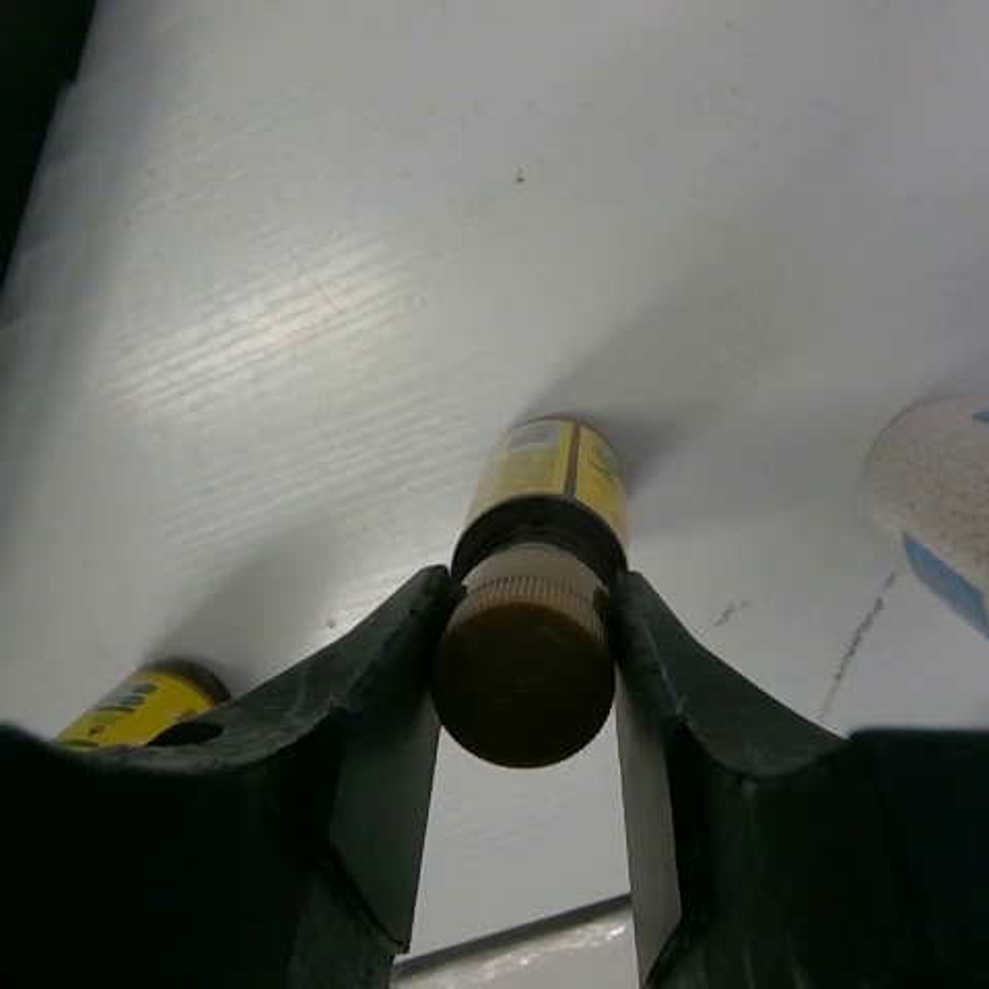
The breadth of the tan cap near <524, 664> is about 1in.
